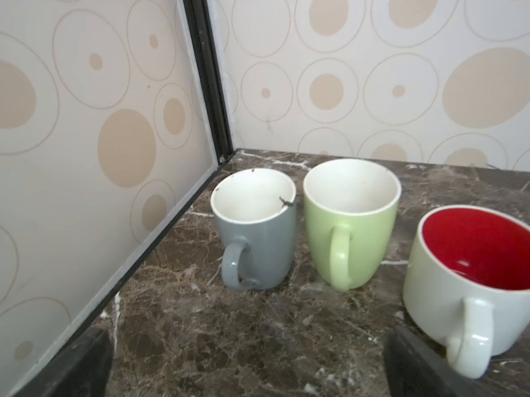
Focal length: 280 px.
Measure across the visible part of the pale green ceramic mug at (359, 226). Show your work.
Physical size ≈ 7.4 cm
Edge pixels: (304, 214), (390, 234)
Apparent size = √((390 - 304)² + (234 - 214)²) = 88 px
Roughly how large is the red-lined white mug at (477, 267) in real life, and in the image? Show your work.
Physical size ≈ 11.0 cm
Edge pixels: (427, 334), (515, 218)
Apparent size = √((515 - 427)² + (334 - 218)²) = 146 px
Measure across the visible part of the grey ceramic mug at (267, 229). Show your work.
Physical size ≈ 6.9 cm
Edge pixels: (218, 229), (295, 229)
Apparent size = 295 - 218 = 77 px
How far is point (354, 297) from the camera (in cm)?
27.5
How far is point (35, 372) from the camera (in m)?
0.31
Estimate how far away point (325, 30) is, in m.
0.43
